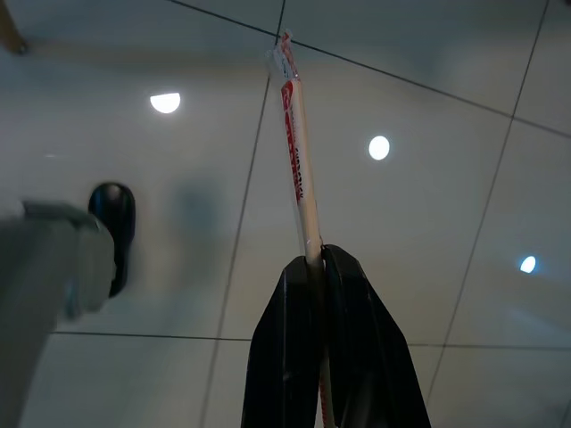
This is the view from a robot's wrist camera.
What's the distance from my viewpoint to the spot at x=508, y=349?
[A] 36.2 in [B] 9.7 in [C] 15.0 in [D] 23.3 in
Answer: [A]
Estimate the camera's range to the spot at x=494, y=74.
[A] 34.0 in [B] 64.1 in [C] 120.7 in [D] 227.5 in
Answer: [A]
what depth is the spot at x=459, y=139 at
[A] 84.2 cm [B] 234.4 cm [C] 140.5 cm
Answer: [A]
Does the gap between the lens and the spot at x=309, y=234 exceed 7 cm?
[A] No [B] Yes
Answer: [B]
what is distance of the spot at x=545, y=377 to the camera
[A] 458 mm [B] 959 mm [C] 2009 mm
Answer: [B]
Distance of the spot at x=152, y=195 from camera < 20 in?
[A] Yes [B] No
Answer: [B]
